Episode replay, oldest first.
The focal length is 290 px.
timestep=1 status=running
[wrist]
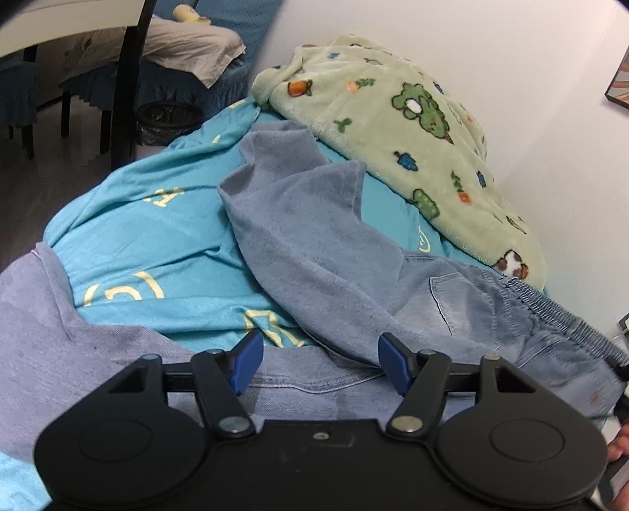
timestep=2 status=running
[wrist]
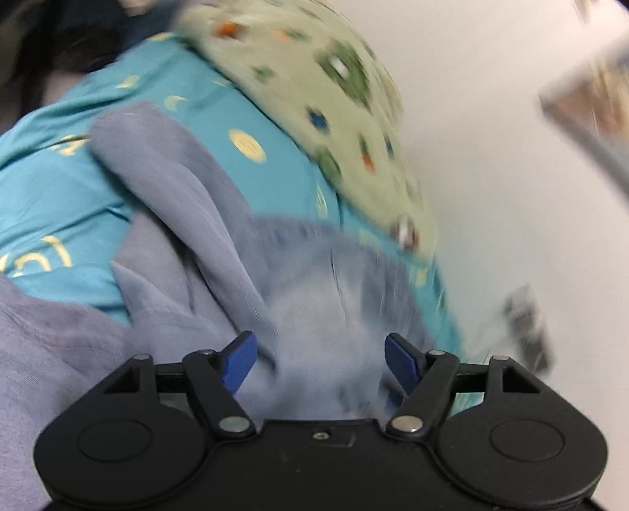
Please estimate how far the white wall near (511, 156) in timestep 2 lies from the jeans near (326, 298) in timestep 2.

96.6cm

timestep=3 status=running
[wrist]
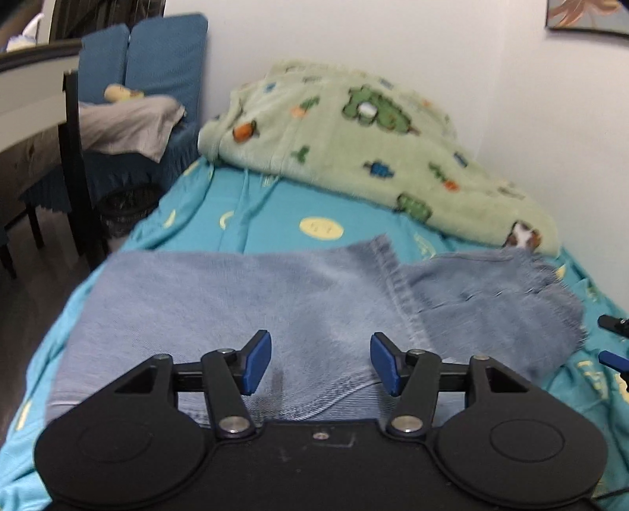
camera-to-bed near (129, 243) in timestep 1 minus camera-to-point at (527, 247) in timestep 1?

-35.5cm

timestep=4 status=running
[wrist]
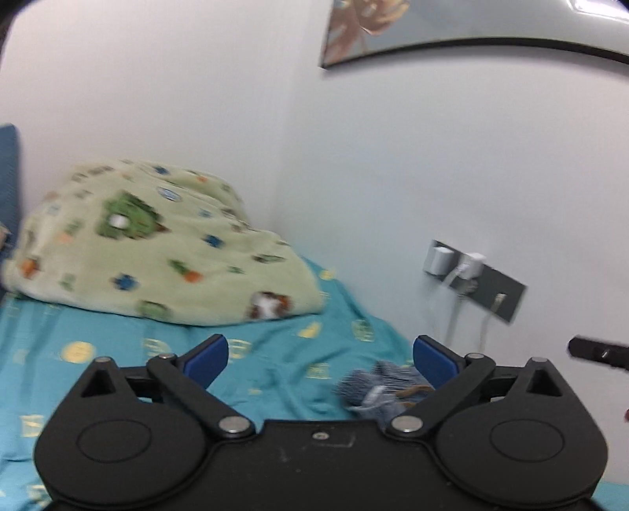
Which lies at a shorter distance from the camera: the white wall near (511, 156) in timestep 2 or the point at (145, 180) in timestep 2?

The point at (145, 180) in timestep 2

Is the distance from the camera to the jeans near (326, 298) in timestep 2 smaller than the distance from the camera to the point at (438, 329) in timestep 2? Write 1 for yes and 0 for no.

1

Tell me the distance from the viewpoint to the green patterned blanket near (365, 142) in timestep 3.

55.9cm

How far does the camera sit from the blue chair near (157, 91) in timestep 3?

82.9cm

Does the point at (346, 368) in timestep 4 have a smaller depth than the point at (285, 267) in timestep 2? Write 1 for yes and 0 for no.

0

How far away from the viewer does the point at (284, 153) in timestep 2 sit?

51.0cm

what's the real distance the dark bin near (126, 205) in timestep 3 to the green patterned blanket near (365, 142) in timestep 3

69.5cm

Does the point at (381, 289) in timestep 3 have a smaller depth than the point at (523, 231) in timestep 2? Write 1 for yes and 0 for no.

1

